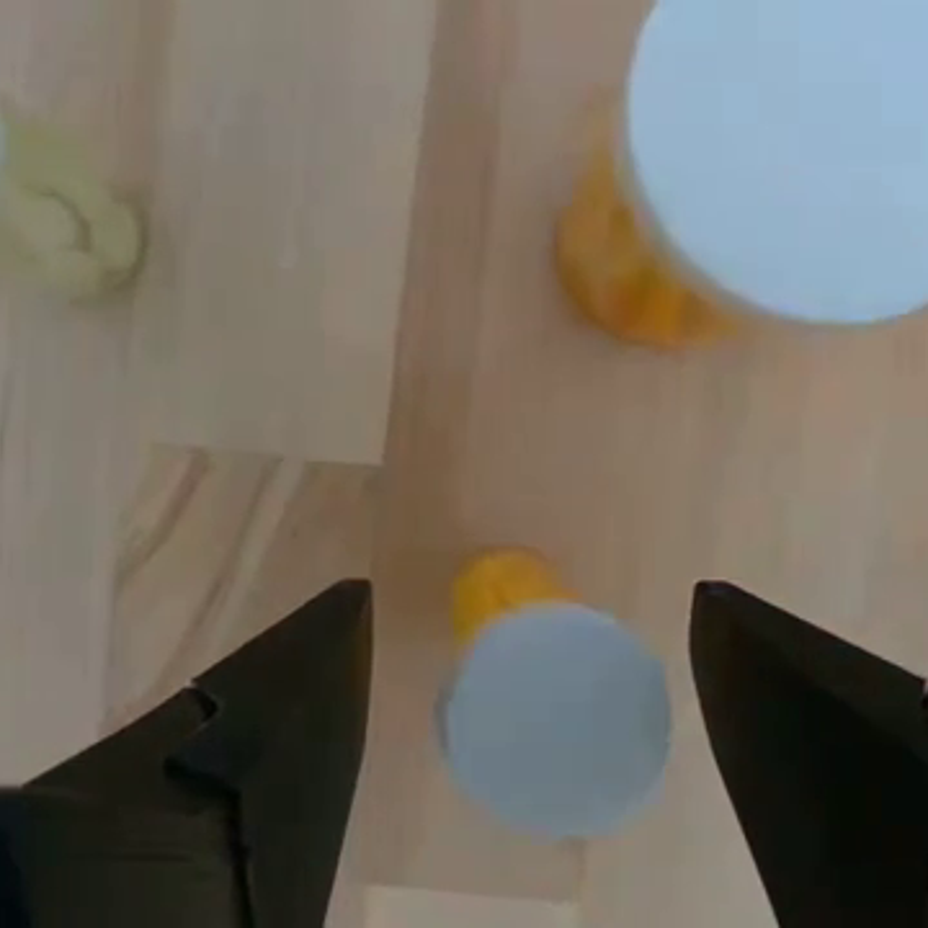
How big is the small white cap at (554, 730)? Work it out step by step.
Physical span: about 2.7 cm
Edges: (554, 604), (554, 836)
Span in pixels = 836 - 604 = 232 px
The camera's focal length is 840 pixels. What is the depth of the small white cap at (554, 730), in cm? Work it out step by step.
Depth = focal length * physical span / span in pixels = 840 * 2.7 / 232 = 9.8 cm
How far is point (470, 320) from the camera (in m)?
0.15
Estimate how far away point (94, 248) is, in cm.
13.7
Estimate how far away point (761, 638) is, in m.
0.09
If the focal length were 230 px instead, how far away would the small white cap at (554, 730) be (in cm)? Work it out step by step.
Depth = focal length * physical span / span in pixels = 230 * 2.7 / 232 = 2.7 cm
